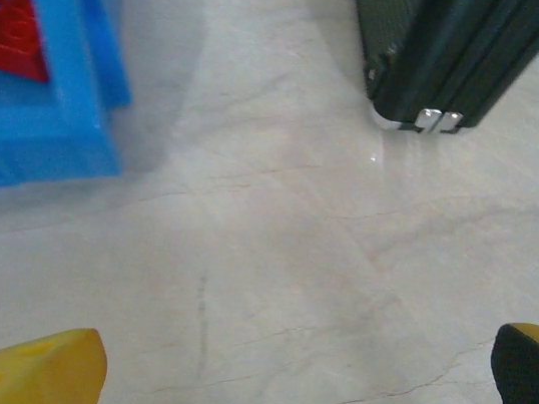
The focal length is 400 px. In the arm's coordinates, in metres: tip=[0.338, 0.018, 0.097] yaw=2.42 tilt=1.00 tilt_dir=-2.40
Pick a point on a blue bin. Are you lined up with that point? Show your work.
Blue bin: pixel (41, 130)
Spot straight below the gripper: (268, 383)
Offset right in the image ≈ -0.089 m
Offset up in the image ≈ 0.077 m
Image right, in the arm's axes = (cos(yaw), sin(yaw)) = (cos(2.42), sin(2.42)) = (-0.751, 0.661)
Image up, in the arm's axes = (-sin(yaw), cos(yaw)) = (-0.661, -0.751)
Move = offset right × image right + offset up × image up = -0.089 × (-0.751, 0.661) + 0.077 × (-0.661, -0.751) = (0.016, -0.117) m
Goal = tip + move = (0.338, 0.018) + (0.016, -0.117) = (0.354, -0.099) m
Length of the move = √(0.016² + (-0.117)²) = 0.118 m
Lined up (within 0.02 m)? 0.118 ≥ 0.02, so no
